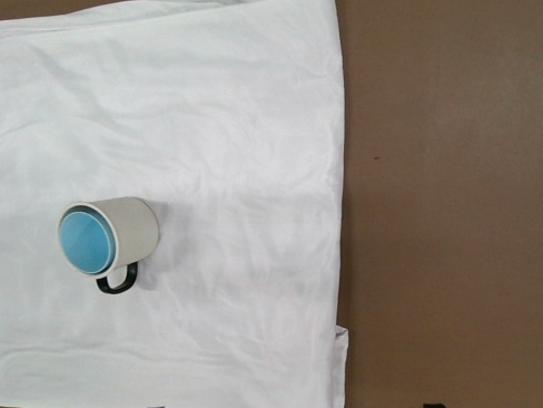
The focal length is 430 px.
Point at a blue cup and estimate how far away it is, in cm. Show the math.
Position in the image: (88, 240)
Edge pixels: (71, 209), (103, 271)
Span in pixels = √((103 − 71)² + (271 − 209)²) = 70 px
Actual span ≈ 8.1 cm
Depth = focal length × actual span / span in pixels = 430 × 8.1 / 70 = 49.8 cm
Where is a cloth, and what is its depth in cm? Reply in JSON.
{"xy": [194, 103], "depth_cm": 53.9}
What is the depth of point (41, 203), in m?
0.612
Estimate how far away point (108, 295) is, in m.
0.630
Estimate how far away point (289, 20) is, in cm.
49.1
